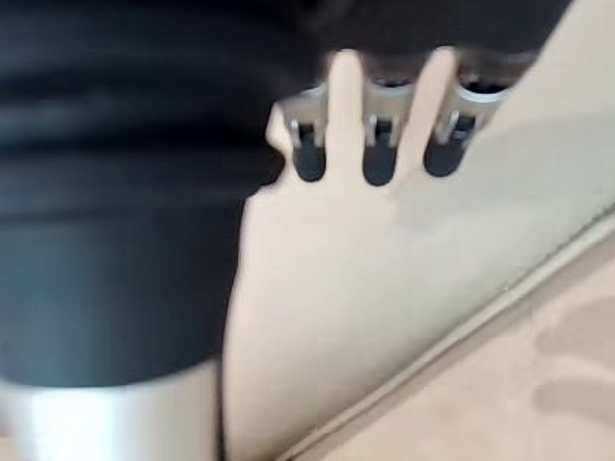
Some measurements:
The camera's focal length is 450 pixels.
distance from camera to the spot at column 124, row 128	4.6 centimeters
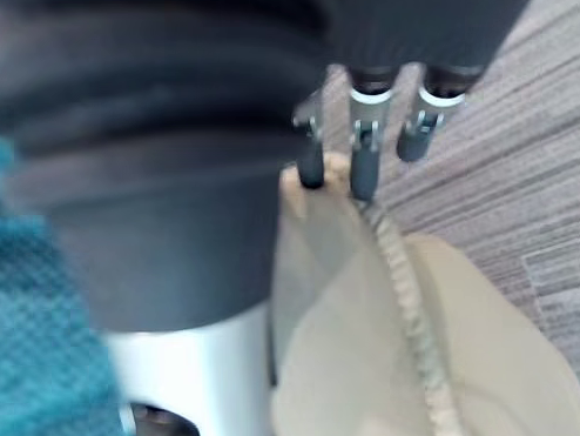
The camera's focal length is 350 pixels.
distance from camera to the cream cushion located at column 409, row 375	10.3 centimeters
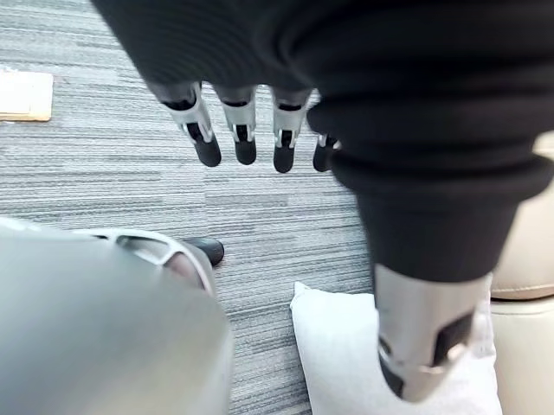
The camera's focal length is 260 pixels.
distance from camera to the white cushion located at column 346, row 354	41.4 centimeters
